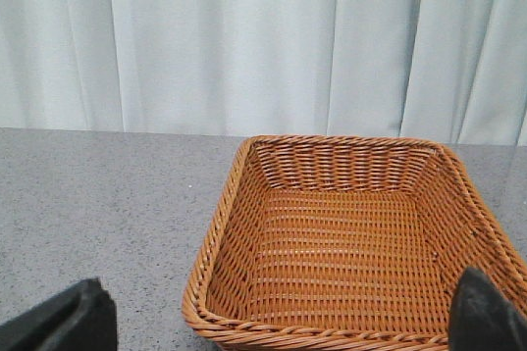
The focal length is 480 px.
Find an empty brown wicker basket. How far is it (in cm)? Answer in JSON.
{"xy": [353, 337], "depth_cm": 28.8}
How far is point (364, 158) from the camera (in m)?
0.572
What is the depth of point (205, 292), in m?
0.319
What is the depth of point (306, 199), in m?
0.564
